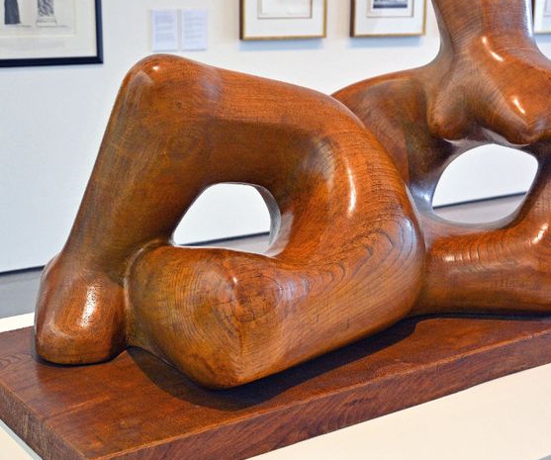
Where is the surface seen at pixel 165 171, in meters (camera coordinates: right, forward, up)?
(-0.14, 1.12, 0.07)

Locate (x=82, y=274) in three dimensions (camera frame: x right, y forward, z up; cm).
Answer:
(-25, 117, -6)

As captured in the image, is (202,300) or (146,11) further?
(146,11)

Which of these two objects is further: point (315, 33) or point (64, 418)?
point (315, 33)

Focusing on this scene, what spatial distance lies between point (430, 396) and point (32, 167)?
2.49m

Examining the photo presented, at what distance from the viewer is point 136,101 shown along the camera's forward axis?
3.56 ft

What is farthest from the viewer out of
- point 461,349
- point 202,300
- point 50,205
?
point 50,205

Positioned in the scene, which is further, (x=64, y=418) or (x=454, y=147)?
(x=454, y=147)

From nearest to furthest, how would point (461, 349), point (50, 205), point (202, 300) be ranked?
point (202, 300)
point (461, 349)
point (50, 205)

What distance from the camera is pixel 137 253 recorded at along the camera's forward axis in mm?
1168

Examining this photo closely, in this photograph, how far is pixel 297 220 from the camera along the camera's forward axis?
47.4 inches

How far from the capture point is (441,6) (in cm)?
140

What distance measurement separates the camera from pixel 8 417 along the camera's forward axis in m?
1.10

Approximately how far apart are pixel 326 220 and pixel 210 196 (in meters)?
2.70

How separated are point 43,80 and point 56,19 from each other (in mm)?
230

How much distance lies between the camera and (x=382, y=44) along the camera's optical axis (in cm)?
422

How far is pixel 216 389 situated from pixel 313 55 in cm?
308

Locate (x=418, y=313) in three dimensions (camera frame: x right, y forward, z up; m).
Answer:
(0.22, 1.35, -0.12)

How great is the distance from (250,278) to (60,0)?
256 cm

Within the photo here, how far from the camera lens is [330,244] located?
1134 millimetres

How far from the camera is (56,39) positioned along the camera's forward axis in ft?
10.9

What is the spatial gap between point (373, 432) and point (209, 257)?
0.97 feet

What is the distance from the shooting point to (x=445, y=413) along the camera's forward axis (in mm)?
1160
